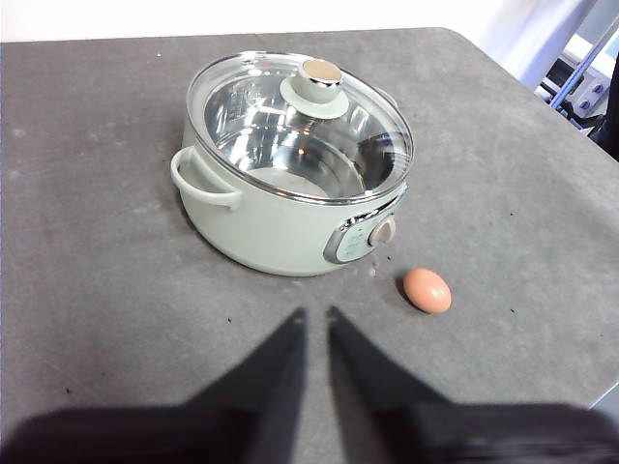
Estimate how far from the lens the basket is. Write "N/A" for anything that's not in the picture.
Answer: N/A
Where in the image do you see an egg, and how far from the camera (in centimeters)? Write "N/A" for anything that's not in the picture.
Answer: (x=428, y=290), 48.3 centimeters
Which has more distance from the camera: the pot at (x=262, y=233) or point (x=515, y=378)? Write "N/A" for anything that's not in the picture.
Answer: Point (x=515, y=378)
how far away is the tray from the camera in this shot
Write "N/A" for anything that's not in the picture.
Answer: N/A
